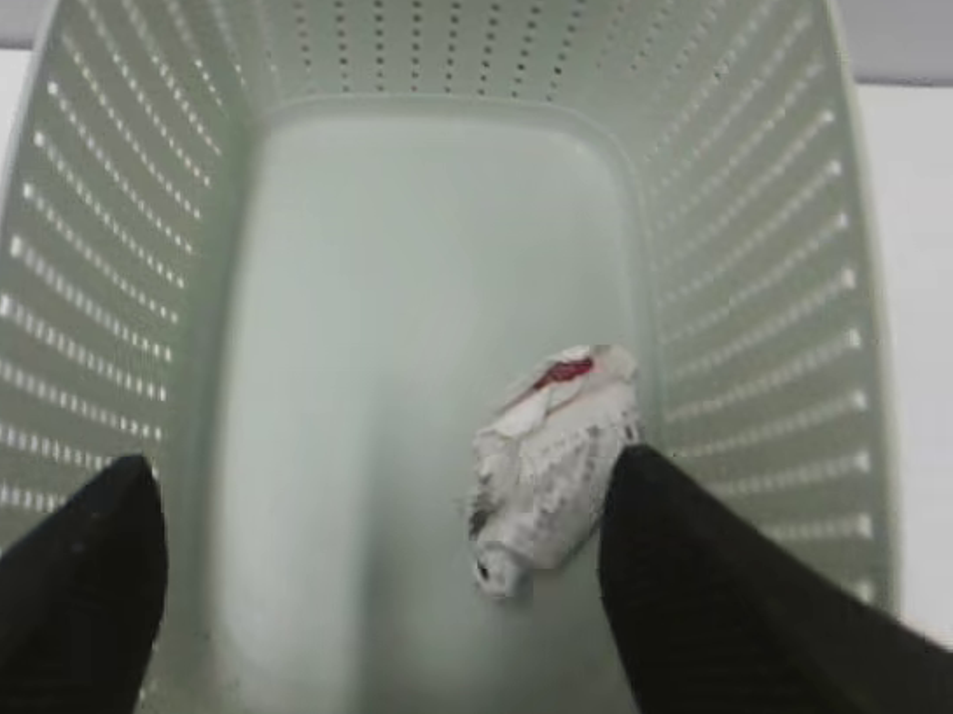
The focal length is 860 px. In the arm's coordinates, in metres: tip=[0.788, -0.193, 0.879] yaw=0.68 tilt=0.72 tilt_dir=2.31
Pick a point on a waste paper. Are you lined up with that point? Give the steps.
Waste paper: pixel (549, 468)
Spot straight below the gripper: (402, 555)
Offset right in the picture ≈ 0.038 m
Offset up in the picture ≈ 0.021 m
Picture right, in the arm's axes = (cos(yaw), sin(yaw)) = (cos(0.68), sin(0.68)) = (0.778, 0.629)
Picture up, in the arm's axes = (-sin(yaw), cos(yaw)) = (-0.629, 0.778)
Move = offset right · picture right + offset up · picture up = 0.038 · (0.778, 0.629) + 0.021 · (-0.629, 0.778) = (0.016, 0.040) m
Target = tip + move = (0.788, -0.193) + (0.016, 0.040) = (0.804, -0.153) m
Distance to move = √(0.016² + 0.040²) = 0.043 m
Lined up (within 0.02 m)? 0.043 ≥ 0.02, so no
